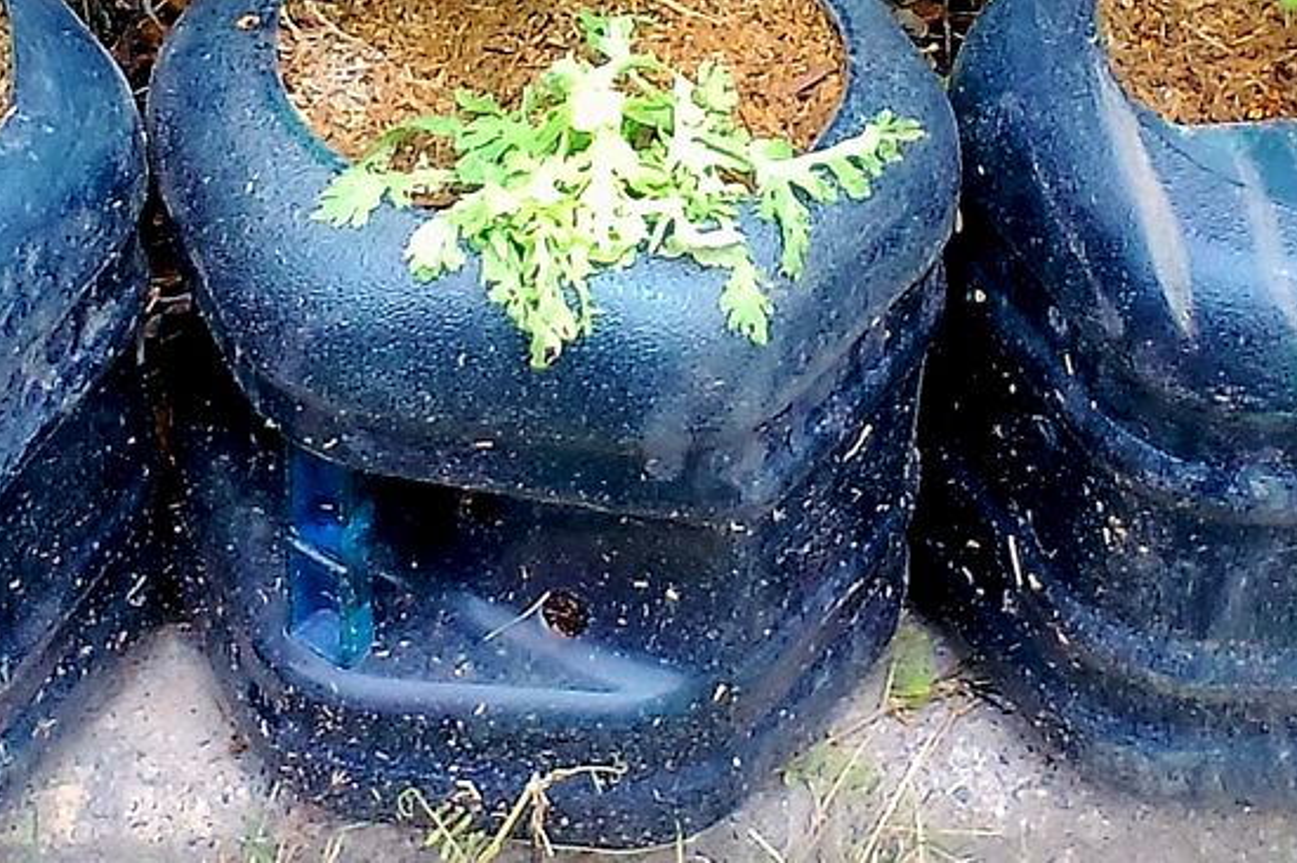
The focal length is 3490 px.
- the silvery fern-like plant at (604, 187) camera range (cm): 114.4
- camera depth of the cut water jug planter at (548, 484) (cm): 118.5
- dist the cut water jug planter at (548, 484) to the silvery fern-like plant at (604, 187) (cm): 11.1
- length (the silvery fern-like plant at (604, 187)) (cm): 20.2
